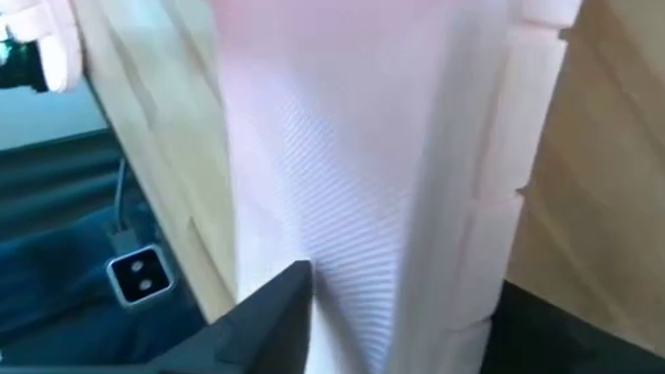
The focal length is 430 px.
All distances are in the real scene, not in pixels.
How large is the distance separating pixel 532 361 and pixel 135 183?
0.429 metres

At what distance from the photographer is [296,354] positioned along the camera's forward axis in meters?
0.084

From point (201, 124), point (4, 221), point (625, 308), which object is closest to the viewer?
point (625, 308)

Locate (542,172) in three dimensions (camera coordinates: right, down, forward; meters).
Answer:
(0.048, -0.003, 0.096)

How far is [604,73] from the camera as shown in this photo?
8.0cm

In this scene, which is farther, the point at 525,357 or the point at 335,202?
the point at 335,202

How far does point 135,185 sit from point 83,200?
1.880 meters

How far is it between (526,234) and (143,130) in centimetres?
32.3

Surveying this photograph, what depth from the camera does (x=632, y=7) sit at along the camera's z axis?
0.074 metres

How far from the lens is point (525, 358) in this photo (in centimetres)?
6.8

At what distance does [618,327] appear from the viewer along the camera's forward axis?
91 millimetres

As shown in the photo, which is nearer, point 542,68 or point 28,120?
point 542,68

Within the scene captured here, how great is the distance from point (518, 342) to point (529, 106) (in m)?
0.039

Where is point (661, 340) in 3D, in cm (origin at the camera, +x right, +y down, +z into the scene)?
(6.8, 3.2, 8.5)

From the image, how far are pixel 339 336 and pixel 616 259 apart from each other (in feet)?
0.218

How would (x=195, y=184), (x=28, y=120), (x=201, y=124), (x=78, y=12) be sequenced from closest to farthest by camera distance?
1. (x=201, y=124)
2. (x=195, y=184)
3. (x=78, y=12)
4. (x=28, y=120)

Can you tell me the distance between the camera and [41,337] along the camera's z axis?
69.8 centimetres

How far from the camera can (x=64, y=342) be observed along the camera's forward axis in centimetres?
69.8

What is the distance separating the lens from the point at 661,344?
85 mm

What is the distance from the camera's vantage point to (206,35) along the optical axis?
0.209 metres

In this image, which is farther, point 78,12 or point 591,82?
point 78,12

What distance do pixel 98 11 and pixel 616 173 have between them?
382 millimetres

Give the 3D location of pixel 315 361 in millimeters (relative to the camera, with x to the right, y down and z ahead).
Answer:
(-5, 51, 122)
